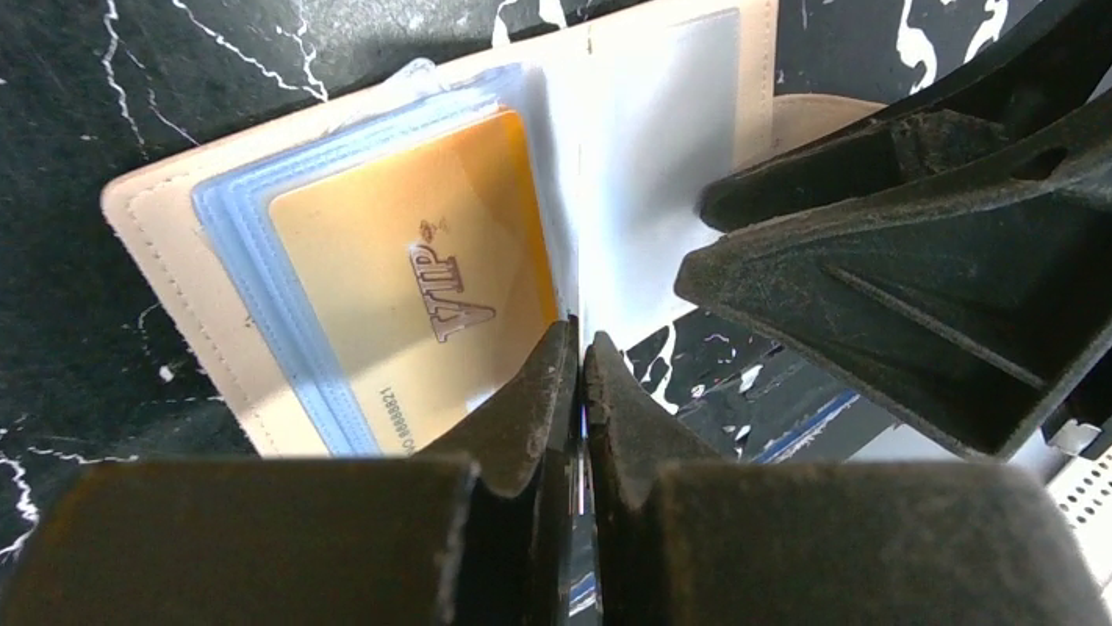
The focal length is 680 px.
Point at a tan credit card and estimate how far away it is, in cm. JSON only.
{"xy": [410, 233], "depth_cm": 14.7}
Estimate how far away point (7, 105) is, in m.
0.11
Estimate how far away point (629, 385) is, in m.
0.10
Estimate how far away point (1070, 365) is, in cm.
13.2
